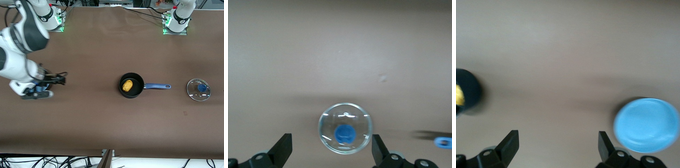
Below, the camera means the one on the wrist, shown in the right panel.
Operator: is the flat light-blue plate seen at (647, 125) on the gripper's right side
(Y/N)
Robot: Y
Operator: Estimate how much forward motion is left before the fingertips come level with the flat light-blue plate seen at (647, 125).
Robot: 27.7 cm
